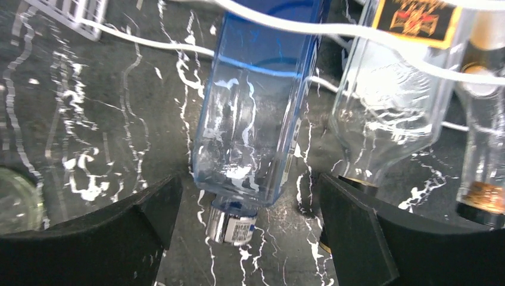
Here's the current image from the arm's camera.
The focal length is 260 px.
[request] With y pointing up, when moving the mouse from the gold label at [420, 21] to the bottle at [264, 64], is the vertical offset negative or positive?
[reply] negative
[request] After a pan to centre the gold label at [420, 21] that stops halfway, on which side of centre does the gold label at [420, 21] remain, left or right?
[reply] right
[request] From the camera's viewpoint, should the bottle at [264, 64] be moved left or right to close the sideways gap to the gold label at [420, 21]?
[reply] right
